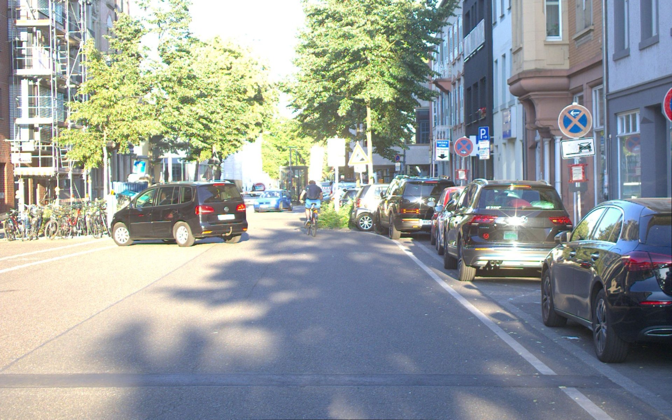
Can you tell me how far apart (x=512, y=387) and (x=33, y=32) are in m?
44.1

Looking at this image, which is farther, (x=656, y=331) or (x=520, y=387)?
(x=656, y=331)

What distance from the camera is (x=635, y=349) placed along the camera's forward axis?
10.3 m

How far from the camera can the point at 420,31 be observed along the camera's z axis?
43503 millimetres

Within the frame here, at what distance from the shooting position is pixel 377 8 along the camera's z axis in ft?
143

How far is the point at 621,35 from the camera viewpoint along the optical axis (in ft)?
93.0

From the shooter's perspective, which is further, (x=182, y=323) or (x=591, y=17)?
(x=591, y=17)

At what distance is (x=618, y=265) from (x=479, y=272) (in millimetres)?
8901

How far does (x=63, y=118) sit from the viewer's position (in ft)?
162

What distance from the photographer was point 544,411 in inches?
325

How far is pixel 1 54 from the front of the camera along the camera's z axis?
47.5 metres

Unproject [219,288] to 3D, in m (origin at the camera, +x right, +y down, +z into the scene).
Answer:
(-1.69, 1.21, 17.75)

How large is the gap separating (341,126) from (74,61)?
15.3m

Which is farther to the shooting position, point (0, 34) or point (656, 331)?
point (0, 34)

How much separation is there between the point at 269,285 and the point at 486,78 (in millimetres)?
36342

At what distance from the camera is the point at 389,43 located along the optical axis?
141ft

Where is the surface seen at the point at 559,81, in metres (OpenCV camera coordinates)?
(6.23, -3.42, 33.07)

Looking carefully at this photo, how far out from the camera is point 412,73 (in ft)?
140

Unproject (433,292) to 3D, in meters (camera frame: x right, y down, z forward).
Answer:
(1.44, 1.24, 17.43)

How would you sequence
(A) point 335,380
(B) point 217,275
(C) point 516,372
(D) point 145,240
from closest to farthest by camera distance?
(A) point 335,380, (C) point 516,372, (B) point 217,275, (D) point 145,240

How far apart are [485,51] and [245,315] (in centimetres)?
4033

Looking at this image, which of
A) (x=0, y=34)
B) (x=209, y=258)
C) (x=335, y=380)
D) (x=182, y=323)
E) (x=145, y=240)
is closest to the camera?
(x=335, y=380)

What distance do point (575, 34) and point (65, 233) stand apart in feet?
54.0
